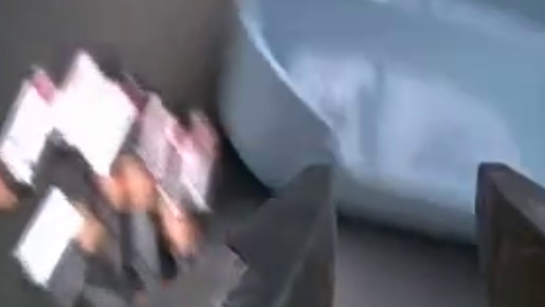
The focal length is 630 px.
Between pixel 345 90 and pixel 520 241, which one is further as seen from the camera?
pixel 345 90

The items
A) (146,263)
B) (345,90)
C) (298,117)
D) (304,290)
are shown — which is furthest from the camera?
(345,90)

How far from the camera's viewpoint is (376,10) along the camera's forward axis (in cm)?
38.1

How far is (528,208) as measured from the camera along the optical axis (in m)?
0.084

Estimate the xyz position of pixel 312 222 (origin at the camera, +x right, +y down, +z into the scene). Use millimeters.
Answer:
(5, 9, 83)

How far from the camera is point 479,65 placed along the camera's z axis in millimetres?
386

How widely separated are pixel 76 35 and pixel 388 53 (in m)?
0.173

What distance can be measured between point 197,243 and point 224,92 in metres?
0.077

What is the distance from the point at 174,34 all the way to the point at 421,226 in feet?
0.538

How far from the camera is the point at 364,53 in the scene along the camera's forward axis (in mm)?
365

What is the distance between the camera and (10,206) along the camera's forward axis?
0.925ft

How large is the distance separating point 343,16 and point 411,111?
0.070 metres

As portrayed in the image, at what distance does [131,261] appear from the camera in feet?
0.944

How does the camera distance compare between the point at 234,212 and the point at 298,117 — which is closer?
the point at 298,117

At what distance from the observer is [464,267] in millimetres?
331

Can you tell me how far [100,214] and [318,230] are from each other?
222 mm

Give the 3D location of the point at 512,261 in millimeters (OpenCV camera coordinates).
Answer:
(35, 16, 91)

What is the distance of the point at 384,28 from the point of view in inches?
14.82

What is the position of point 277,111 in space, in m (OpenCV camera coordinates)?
(0.002, -0.016, 0.240)

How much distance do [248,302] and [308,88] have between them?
28.5 centimetres

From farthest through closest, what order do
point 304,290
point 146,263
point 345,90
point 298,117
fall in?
1. point 345,90
2. point 146,263
3. point 298,117
4. point 304,290

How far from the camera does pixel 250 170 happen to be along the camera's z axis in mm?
313

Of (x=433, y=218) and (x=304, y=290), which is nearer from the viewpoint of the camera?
(x=304, y=290)
